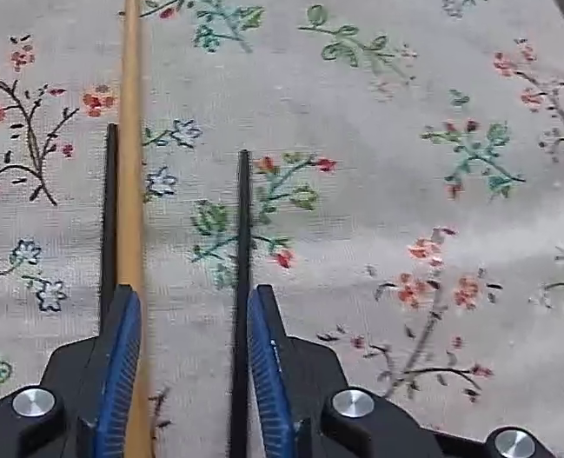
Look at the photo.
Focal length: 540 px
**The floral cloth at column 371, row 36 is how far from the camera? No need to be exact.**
Maybe 19cm.

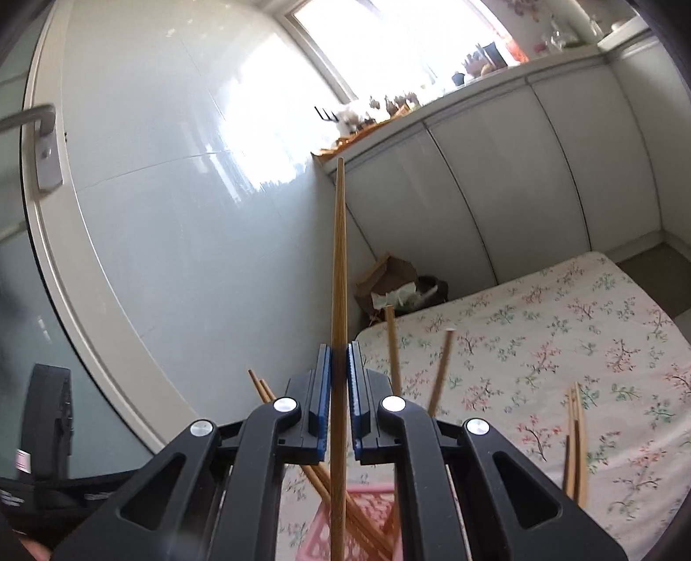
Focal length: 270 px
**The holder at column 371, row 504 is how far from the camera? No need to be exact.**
Maybe 15cm.

